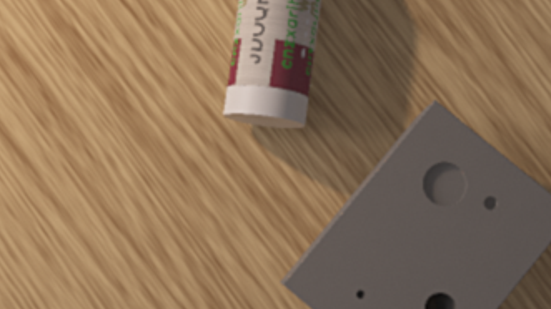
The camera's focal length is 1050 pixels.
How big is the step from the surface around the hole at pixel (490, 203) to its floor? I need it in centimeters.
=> 0.3
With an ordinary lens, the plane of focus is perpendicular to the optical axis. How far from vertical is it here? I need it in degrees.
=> 84
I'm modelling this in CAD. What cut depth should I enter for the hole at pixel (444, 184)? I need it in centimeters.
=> 0.3
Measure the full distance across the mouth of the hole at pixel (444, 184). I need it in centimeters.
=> 2.2
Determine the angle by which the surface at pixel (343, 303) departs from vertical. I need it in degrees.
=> 90
